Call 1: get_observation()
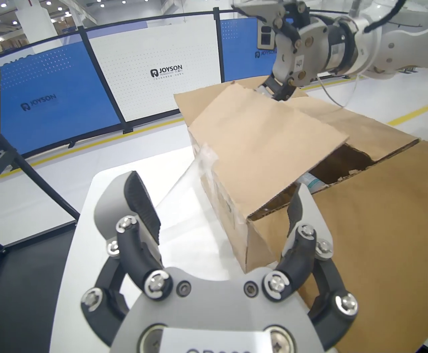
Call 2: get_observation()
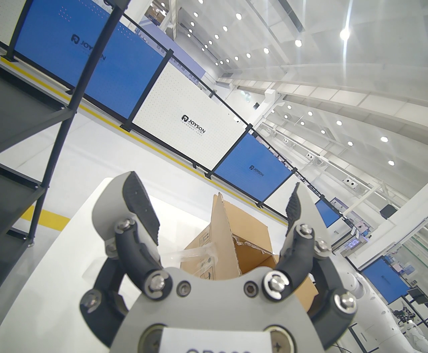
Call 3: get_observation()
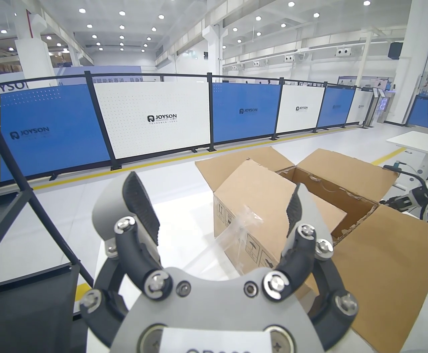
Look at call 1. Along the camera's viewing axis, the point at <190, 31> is 1.8 m out.
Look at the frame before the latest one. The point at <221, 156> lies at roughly 2.8 m from the camera.
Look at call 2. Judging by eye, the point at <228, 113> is 2.4 m from the camera.
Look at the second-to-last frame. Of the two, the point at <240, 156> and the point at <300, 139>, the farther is the point at <300, 139>.
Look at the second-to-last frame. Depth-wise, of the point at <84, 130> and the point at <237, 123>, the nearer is the point at <84, 130>.
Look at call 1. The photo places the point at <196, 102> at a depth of 0.3 m.
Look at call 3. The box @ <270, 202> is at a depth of 0.3 m.
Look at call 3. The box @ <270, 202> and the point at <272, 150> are 0.3 m apart.
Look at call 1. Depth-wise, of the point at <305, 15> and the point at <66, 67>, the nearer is the point at <305, 15>.
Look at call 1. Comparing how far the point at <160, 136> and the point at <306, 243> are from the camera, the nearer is the point at <306, 243>.
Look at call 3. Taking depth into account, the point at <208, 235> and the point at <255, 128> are 2.9 m apart.
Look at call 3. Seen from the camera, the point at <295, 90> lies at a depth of 3.1 m.
